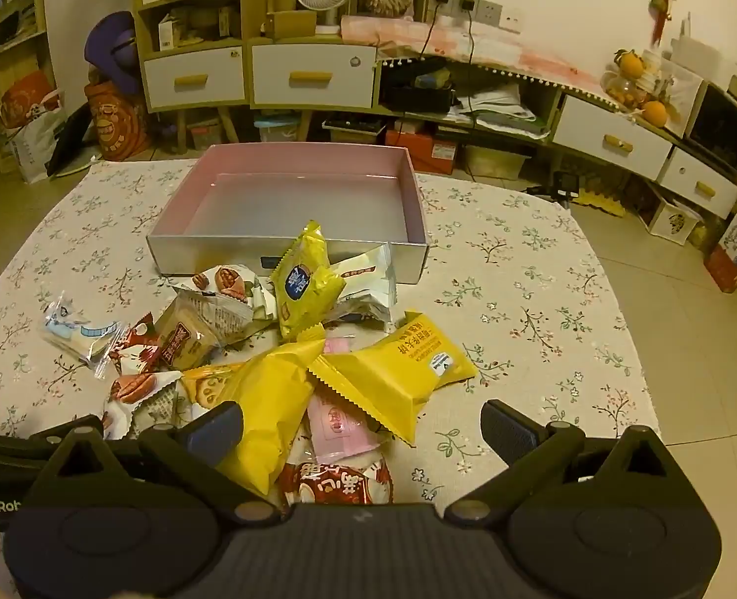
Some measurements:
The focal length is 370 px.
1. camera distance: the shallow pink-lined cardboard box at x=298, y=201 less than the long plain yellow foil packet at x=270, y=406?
No
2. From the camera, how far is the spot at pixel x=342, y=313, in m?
Approximately 0.28 meters
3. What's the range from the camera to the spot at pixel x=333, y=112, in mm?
Approximately 1068 millimeters
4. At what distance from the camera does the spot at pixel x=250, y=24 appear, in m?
Approximately 0.83 meters
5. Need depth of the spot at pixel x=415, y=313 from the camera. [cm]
Approximately 28 centimeters
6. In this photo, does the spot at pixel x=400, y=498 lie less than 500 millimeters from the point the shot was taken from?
Yes
